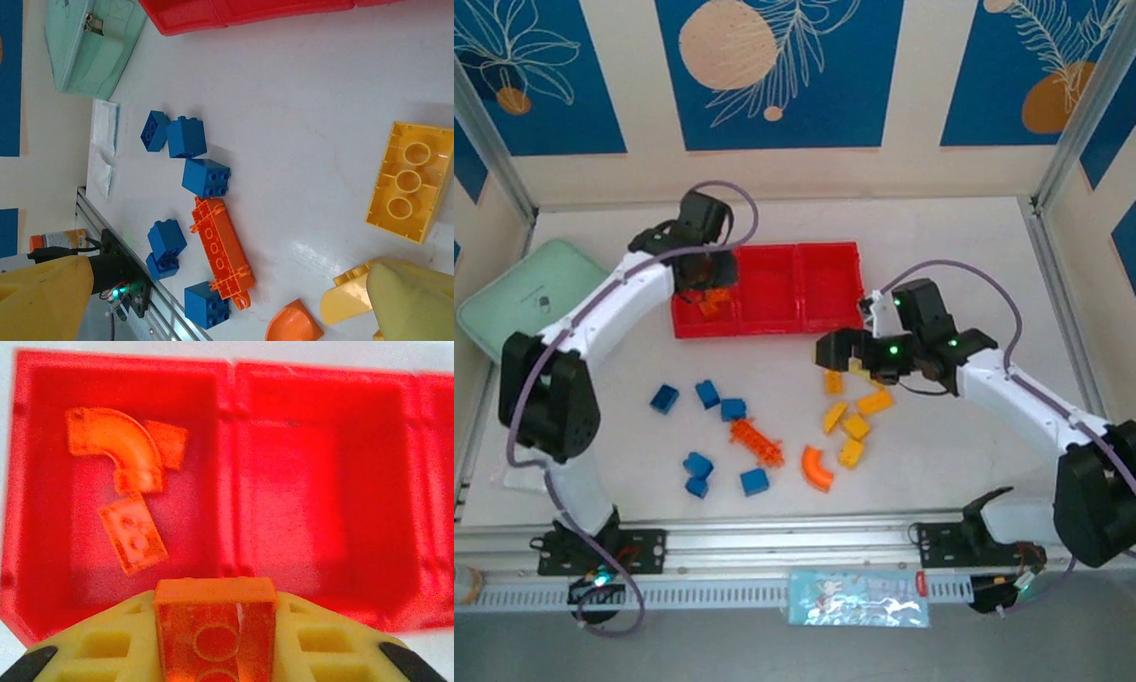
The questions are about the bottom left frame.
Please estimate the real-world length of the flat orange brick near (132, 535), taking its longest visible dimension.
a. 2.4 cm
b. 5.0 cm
b
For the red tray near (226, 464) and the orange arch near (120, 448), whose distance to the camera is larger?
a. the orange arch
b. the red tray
a
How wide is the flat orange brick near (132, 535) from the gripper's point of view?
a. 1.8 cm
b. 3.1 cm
b
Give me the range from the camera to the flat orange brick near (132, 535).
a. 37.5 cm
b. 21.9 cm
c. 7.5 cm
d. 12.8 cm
b
